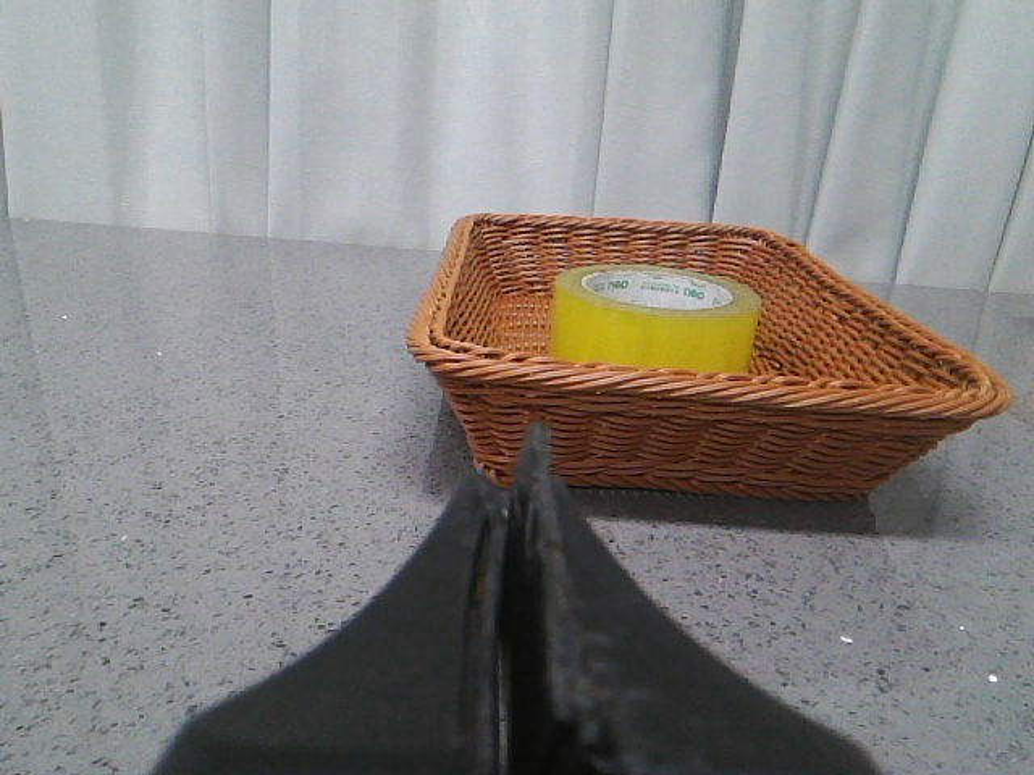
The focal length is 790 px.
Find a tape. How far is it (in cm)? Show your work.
Pixel: (658, 317)
Edge pixels: (551, 309), (757, 326)
Size in pixels = sqrt((757 - 551)**2 + (326 - 309)**2) = 207 px
Real size ~ 10.6 cm
Depth = focal length * real size / size in pixels = 790 * 10.6 / 207 = 40.5 cm
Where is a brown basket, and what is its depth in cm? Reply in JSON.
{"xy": [695, 412], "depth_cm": 30.4}
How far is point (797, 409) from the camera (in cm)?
29.5
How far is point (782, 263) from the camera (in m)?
0.543
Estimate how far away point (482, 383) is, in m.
0.297
